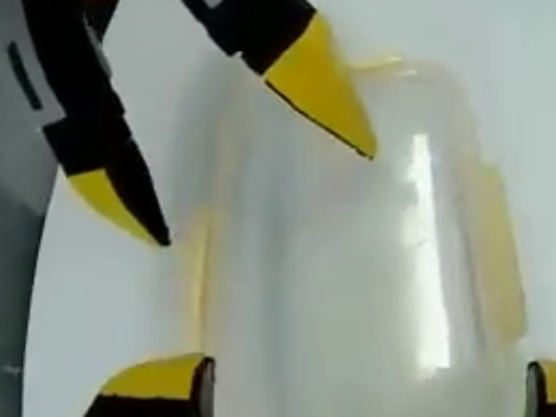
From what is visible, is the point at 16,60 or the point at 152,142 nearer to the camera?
the point at 16,60

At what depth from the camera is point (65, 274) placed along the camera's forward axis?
295 mm

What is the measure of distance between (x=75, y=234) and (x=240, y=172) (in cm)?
13.6

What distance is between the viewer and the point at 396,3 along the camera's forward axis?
29.0cm

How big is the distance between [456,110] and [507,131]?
0.033 metres

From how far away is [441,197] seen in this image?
223 mm

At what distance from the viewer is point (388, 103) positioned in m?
0.257

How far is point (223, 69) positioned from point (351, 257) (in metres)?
0.175

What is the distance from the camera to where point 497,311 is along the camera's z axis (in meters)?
0.190

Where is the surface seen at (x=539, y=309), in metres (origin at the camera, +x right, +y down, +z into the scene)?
(0.120, 0.052, 0.183)

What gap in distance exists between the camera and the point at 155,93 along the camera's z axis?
0.336 m

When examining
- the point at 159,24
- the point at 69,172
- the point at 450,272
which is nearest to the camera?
the point at 69,172

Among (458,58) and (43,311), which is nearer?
(458,58)

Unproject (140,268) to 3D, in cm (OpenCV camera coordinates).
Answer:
(-8.7, 3.9, 27.3)

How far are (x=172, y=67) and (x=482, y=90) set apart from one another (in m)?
0.236

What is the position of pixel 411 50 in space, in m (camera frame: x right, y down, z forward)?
(0.085, -0.101, 0.267)

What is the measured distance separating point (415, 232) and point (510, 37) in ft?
0.478

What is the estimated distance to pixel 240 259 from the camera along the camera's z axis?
0.251 metres

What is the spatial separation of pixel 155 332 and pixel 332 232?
4.70 inches

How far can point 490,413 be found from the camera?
0.567ft

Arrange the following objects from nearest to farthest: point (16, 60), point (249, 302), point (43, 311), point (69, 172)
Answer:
point (16, 60) < point (69, 172) < point (249, 302) < point (43, 311)

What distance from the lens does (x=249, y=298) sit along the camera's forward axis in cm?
24.0
